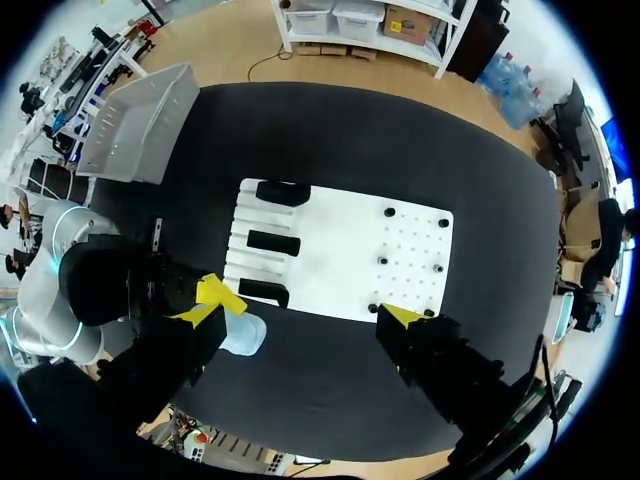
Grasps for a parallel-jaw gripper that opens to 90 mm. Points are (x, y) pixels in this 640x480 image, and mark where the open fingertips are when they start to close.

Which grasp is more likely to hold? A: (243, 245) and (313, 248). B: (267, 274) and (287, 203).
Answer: A

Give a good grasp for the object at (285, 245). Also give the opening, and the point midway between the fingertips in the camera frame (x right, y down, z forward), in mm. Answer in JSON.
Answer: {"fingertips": [[274, 260], [280, 226]], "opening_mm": 42, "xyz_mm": [-37, 12, 255]}

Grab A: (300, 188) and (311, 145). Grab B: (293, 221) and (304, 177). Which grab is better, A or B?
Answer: B

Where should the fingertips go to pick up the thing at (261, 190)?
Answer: [[281, 215], [290, 178]]

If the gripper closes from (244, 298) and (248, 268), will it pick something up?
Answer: Yes

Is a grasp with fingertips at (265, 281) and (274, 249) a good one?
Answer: No

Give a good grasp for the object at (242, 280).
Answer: [[265, 305], [270, 272]]

